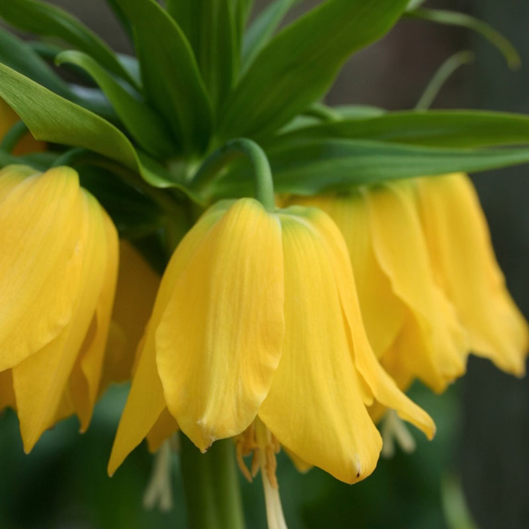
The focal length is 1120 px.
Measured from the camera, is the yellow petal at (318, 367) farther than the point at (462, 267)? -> no
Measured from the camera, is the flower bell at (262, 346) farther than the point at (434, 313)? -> no
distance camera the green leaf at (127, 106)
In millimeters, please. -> 249 mm
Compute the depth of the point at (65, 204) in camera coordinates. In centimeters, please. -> 23.3 cm
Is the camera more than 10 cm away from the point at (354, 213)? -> yes
